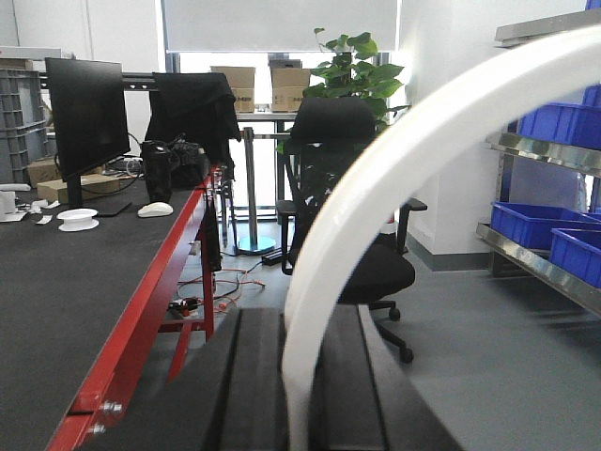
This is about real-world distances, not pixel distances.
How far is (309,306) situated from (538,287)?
2860 mm

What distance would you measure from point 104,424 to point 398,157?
645 millimetres

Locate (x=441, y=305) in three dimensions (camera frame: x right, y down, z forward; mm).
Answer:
(762, 508, 2381)

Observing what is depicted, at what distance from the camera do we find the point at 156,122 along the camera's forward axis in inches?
82.77

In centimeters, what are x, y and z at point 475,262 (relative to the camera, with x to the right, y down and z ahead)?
(108.0, 33.5, 275.8)

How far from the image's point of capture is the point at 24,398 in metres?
0.607

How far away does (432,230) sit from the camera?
2.726m

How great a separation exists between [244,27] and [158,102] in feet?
4.102

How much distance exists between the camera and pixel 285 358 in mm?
87

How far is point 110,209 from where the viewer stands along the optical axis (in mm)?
1448

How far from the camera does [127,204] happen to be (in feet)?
4.948

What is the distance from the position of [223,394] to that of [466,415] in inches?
71.41

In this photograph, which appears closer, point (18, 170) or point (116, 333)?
point (116, 333)

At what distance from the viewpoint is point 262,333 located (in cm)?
9.5

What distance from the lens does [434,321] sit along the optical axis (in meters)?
2.226

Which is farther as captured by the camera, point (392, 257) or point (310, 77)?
point (310, 77)

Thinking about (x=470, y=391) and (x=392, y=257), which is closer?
(x=470, y=391)

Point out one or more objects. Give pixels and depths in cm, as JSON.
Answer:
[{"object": "blue bins", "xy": [531, 226], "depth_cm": 220.7}, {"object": "PVC pipe", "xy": [370, 187], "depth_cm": 7.7}, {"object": "shelf", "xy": [535, 269], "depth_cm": 213.7}]
